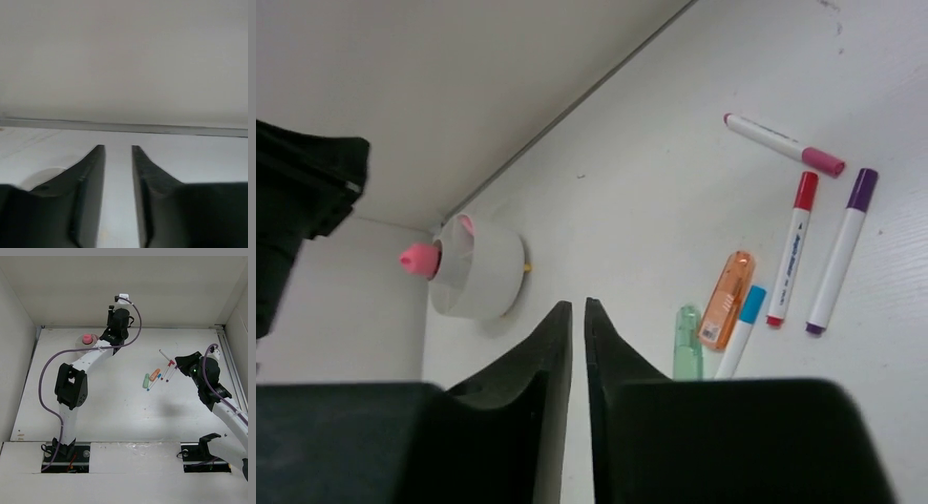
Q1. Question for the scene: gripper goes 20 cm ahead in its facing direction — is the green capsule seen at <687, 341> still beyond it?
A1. no

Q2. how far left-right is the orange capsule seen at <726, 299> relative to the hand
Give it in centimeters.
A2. 11.6 cm right

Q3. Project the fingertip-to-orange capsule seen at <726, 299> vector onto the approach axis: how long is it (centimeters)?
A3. 11.1 cm

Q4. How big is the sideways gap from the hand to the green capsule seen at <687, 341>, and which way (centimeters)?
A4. 9.0 cm right

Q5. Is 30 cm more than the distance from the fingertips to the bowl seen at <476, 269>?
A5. no

